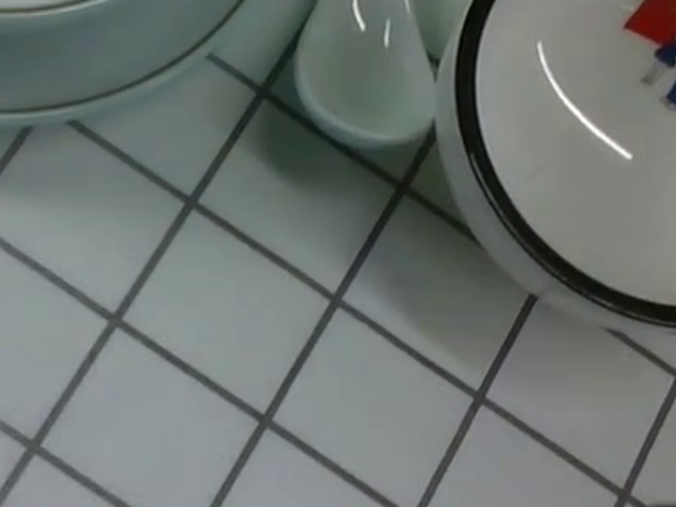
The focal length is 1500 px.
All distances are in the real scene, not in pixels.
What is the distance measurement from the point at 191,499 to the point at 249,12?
139 millimetres

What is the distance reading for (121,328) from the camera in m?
0.390

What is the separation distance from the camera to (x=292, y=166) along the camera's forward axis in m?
0.419

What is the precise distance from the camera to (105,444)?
38.1 cm

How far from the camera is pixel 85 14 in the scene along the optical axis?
0.373 m

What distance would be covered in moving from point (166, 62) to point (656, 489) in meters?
0.180

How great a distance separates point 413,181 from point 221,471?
10.1 cm

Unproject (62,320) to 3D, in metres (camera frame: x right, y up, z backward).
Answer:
(-0.072, -0.018, -0.386)

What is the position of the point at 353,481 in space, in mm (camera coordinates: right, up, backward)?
(4, -60, -401)

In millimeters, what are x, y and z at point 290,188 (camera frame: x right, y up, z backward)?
(-13, 18, -417)

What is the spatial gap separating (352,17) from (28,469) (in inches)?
6.12

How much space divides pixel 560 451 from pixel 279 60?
0.440 feet

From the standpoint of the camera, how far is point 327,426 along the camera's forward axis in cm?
40.3

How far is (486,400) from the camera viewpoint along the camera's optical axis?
42.0 centimetres

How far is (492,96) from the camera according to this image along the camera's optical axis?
396 millimetres

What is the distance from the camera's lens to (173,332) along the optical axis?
0.395 meters

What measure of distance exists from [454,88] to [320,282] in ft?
0.220

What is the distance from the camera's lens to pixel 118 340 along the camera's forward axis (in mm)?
389
